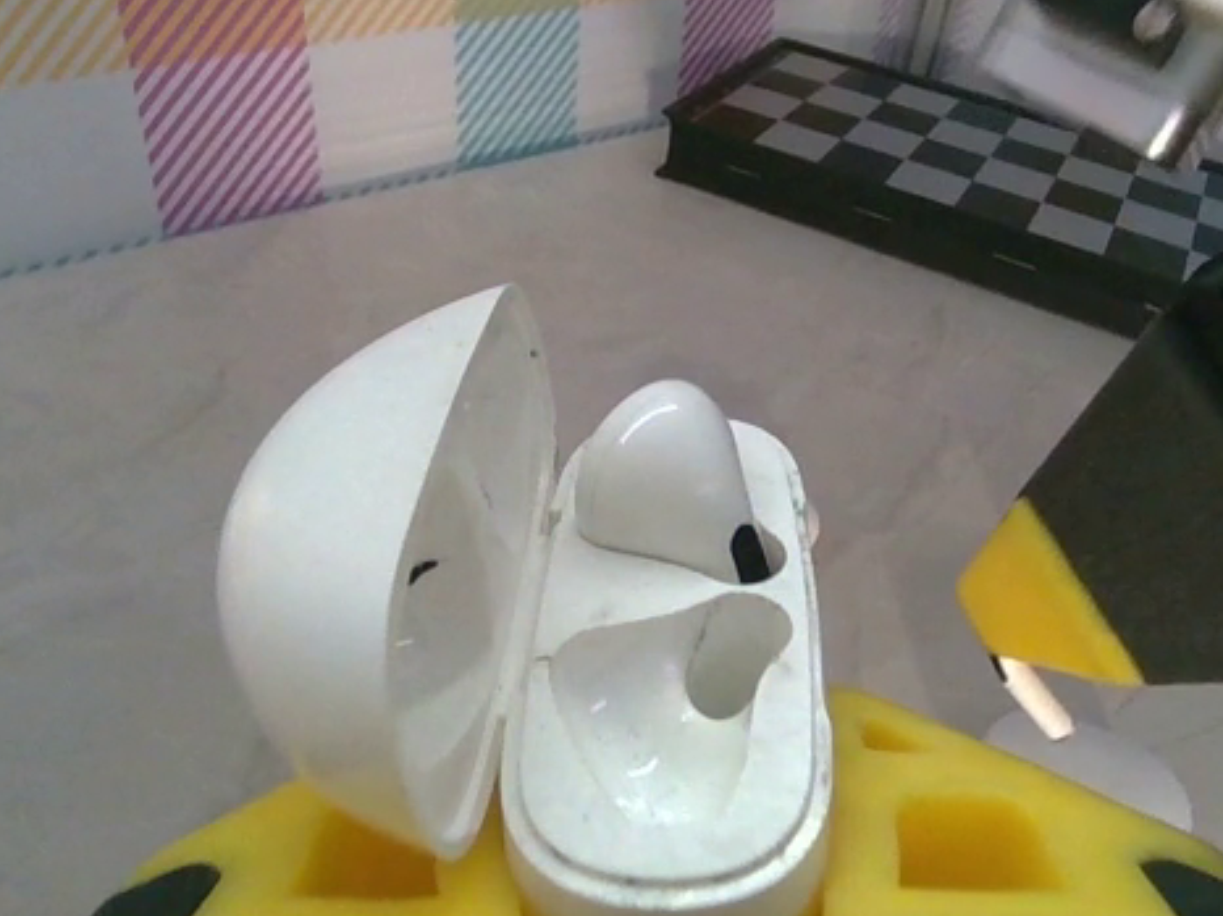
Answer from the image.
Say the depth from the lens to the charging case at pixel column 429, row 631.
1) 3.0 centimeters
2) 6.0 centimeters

2

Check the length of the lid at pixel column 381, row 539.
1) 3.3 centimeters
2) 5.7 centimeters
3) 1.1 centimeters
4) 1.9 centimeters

1

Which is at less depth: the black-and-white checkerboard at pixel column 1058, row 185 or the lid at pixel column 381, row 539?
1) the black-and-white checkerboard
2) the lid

2

